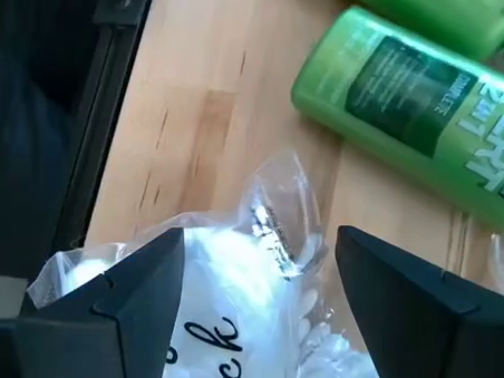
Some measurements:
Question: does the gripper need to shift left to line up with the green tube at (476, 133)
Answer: No

